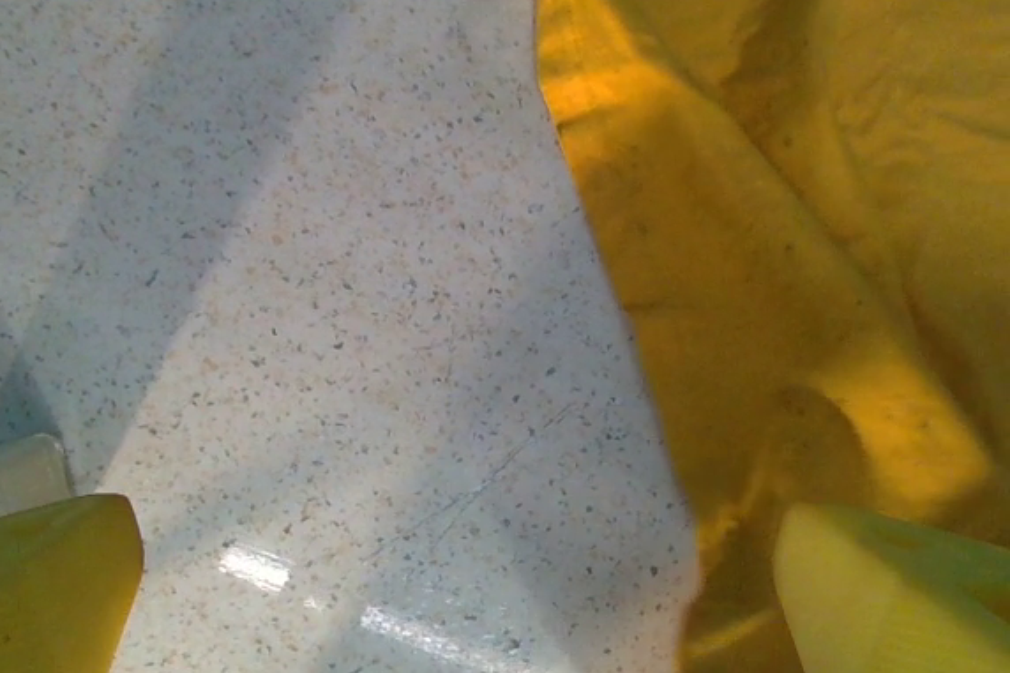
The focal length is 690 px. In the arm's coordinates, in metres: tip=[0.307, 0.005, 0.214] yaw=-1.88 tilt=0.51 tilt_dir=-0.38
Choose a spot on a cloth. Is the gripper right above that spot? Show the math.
Cloth: pixel (776, 37)
Where the gripper would land: (440, 379)
Error right in the image: about 0.144 m
Error up in the image: about 0.146 m
Image right, in the arm's axes = (cos(yaw), sin(yaw)) = (cos(-1.88), sin(-1.88)) = (-0.304, -0.953)
Image up, in the arm's axes = (-sin(yaw), cos(yaw)) = (0.953, -0.304)
Move = error right * image right + error up * image up = 0.144 * (-0.304, -0.953) + 0.146 * (0.953, -0.304) = (0.095, -0.182) m
New position = tip + move = (0.307, 0.005) + (0.095, -0.182) = (0.402, -0.177) m
Length of the move = sqrt(0.095^2 + (-0.182)^2) = 0.205 m
Lined up (within 0.02 m)? 0.205 >= 0.02, so no
